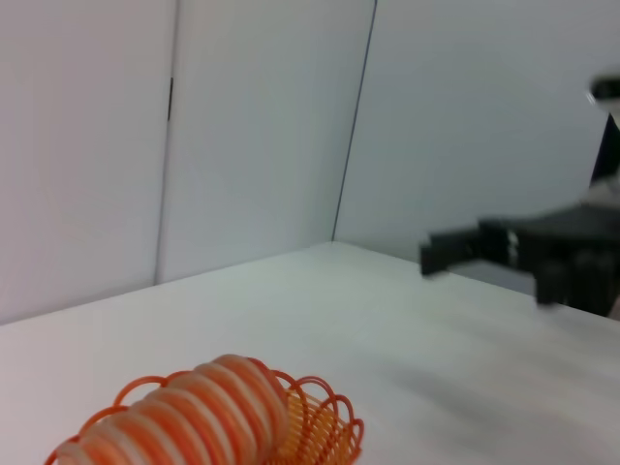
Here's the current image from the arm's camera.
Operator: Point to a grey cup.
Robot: I don't see any grey cup in this image.
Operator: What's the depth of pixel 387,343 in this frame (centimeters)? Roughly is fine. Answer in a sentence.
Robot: The range from the camera to pixel 387,343 is 60 cm.
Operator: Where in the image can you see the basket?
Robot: 328,428
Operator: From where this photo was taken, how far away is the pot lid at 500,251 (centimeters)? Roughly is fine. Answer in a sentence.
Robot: The camera can't see the pot lid from here.
